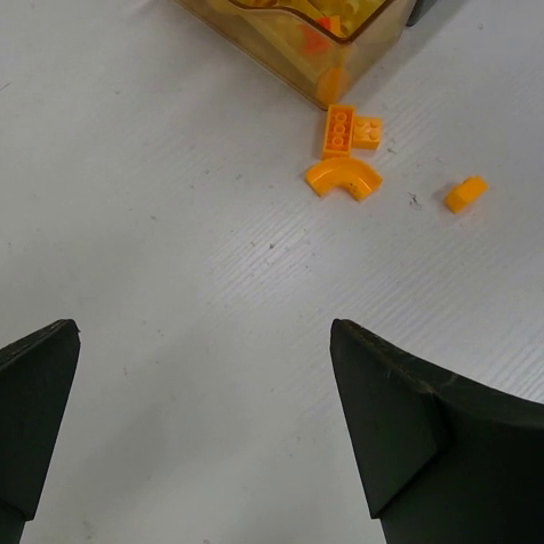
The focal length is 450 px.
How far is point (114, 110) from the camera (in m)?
0.29
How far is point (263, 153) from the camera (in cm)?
27.6
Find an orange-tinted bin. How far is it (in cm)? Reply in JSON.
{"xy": [295, 37], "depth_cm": 24.0}
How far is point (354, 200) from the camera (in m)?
0.26
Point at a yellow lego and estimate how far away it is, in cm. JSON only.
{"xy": [368, 128], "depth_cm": 26.4}
